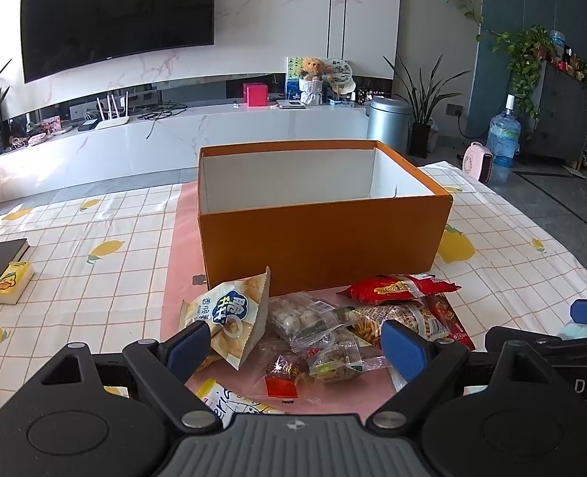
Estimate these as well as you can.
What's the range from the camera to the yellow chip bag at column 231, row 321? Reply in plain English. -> 276 mm.
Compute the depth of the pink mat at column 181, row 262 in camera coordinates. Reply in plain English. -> It's about 412 mm away.
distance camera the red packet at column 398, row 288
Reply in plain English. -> Maybe 278 mm.
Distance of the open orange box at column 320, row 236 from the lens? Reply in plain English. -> That's 334 mm.
